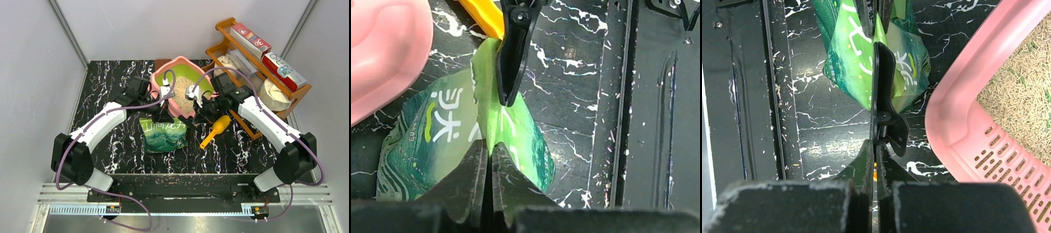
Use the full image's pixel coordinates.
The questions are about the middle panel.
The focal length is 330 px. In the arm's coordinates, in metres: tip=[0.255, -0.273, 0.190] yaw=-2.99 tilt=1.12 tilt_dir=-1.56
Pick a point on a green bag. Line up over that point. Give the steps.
Green bag: pixel (432, 146)
Going straight down, the gripper lands at: (439, 167)
Offset right in the picture ≈ -0.022 m
Offset up in the picture ≈ 0.004 m
Picture right, in the arm's axes = (cos(yaw), sin(yaw)) = (cos(-2.99), sin(-2.99)) = (-0.989, -0.151)
Picture up, in the arm's axes = (-sin(yaw), cos(yaw)) = (0.151, -0.989)
Move = offset right × picture right + offset up × picture up = -0.022 × (-0.989, -0.151) + 0.004 × (0.151, -0.989) = (0.022, -0.001) m
Target = tip + move = (0.255, -0.273) + (0.022, -0.001) = (0.277, -0.274) m
Distance to move = √(0.022² + (-0.001)²) = 0.022 m
Lined up before the move (within 0.02 m)? 0.022 ≥ 0.02, so no
